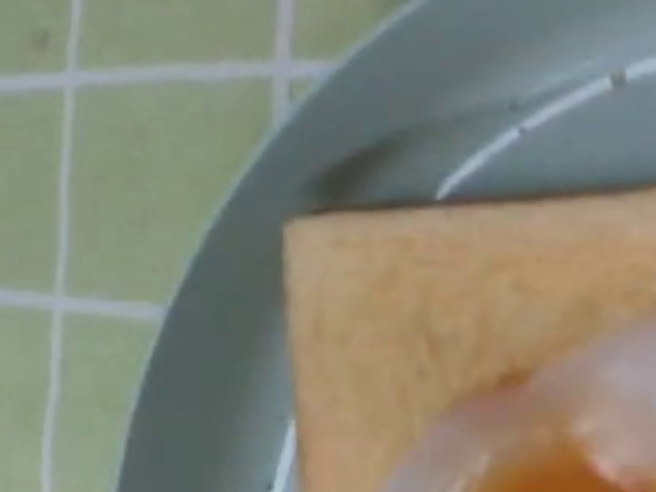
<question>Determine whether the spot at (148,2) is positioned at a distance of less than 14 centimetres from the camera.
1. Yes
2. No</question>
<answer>2. No</answer>
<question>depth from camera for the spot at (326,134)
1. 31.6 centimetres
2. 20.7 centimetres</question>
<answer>2. 20.7 centimetres</answer>
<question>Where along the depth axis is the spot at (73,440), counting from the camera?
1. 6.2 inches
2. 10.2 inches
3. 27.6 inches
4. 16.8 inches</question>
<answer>2. 10.2 inches</answer>
